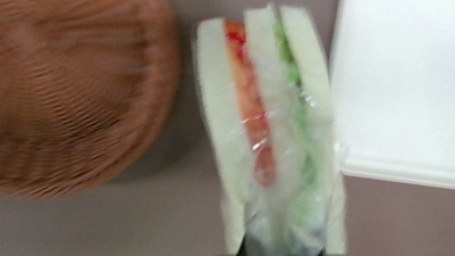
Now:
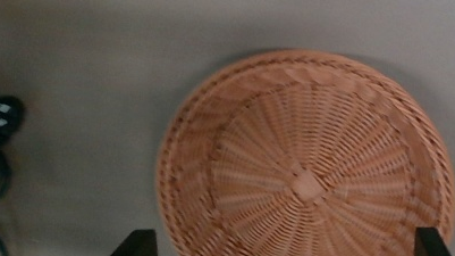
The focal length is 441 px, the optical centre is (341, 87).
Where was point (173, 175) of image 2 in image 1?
out of view
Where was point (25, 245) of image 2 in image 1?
out of view
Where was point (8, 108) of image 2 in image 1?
out of view
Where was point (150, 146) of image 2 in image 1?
out of view
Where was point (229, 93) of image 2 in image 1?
out of view
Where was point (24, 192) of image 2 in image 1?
out of view
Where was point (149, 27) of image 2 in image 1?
out of view
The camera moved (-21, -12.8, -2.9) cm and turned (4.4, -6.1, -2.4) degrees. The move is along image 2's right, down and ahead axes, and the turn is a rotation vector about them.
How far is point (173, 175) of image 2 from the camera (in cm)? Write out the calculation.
Same point in image 1: out of view, so can't triangulate
Estimated depth ≈ 43.7 cm
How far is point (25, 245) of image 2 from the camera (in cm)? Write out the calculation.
Same point in image 1: out of view, so can't triangulate
Estimated depth ≈ 53.4 cm
